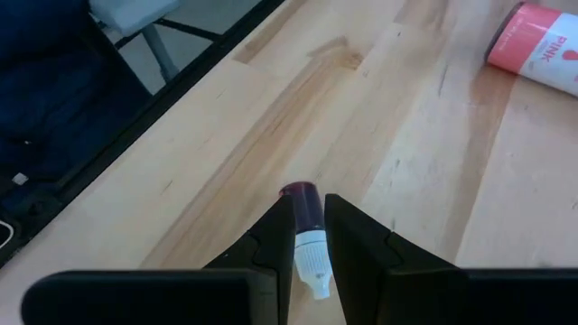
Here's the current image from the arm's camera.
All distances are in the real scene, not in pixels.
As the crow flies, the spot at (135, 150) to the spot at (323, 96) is 123 mm.
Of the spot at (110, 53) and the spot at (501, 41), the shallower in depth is the spot at (501, 41).
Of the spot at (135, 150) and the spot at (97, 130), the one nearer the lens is the spot at (135, 150).
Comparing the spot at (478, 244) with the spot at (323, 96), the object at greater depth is the spot at (323, 96).
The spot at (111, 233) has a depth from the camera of 152 mm.
